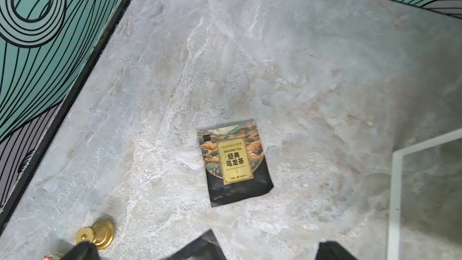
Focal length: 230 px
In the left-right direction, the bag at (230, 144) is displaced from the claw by 3.0 centimetres to the right.
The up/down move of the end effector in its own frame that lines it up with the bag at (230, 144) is 6.8 centimetres down.
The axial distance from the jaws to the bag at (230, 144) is 19.0 centimetres.
